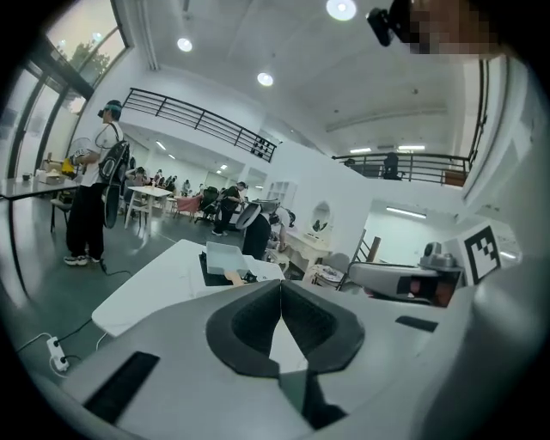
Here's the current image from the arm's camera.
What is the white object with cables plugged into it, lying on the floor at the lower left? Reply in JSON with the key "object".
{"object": "power strip"}
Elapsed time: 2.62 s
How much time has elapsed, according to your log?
The elapsed time is 2.62 s.
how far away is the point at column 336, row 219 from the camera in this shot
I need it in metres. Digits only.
2.20
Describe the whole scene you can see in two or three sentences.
This is a fisheye view of a bright, high-ceilinged indoor space with white walls, tall windows on the left and an upper level with dark railings. Several people are standing or working around tables. Dark gripper jaws are in the foreground, facing a white table with a few items on it.
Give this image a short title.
Gripper View of a Busy Workspace
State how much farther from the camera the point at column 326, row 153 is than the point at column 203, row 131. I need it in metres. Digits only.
3.07
